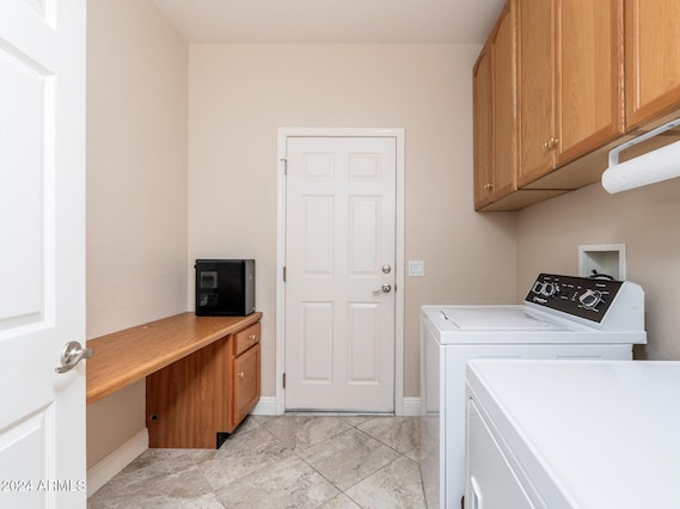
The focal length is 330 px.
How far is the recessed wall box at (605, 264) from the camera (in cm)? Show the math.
Endpoints: (578, 262), (626, 262)
True span ≈ 22.7 cm
Span in pixels = 626 - 578 = 48 px
Depth = focal length · true span / span in pixels = 330 · 22.7 / 48 = 156.1 cm
